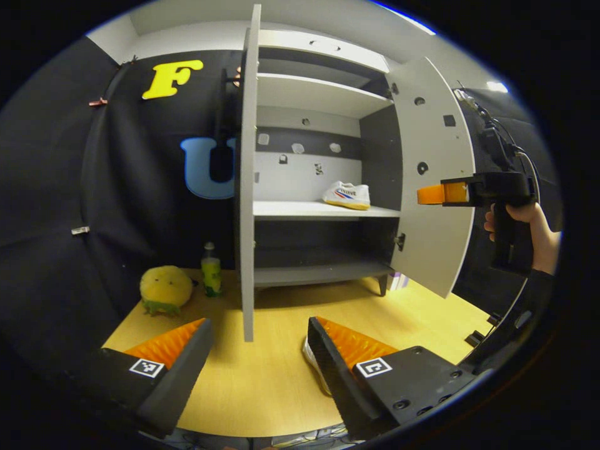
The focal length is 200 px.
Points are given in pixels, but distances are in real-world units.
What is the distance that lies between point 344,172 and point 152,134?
84.2 centimetres

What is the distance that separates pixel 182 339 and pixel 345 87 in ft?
2.414

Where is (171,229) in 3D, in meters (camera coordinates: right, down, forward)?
(-0.532, 0.019, 0.710)

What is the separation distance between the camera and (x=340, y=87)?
0.478 m

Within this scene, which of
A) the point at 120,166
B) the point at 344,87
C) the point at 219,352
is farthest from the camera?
the point at 120,166

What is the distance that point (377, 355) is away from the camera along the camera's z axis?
0.084 metres

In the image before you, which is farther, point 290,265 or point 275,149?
point 275,149

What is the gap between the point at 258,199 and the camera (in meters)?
0.728

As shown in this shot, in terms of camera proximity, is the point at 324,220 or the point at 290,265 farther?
the point at 324,220

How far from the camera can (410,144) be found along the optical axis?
1.623ft

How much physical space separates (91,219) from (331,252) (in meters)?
1.048

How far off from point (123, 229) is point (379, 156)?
1.124 m

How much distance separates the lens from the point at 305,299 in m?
0.611

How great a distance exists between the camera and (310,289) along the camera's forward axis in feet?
2.214

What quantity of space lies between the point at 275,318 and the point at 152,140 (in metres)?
0.898

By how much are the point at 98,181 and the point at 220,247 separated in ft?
2.257

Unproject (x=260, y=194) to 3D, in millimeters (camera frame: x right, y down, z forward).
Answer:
(-143, -129, 727)

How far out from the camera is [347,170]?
798 millimetres

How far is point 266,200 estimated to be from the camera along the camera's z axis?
0.737m

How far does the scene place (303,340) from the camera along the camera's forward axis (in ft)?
1.362

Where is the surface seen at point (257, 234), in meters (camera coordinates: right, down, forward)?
(-0.157, 0.041, 0.732)

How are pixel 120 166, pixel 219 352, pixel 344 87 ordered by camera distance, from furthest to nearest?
1. pixel 120 166
2. pixel 344 87
3. pixel 219 352

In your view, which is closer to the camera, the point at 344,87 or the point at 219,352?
the point at 219,352
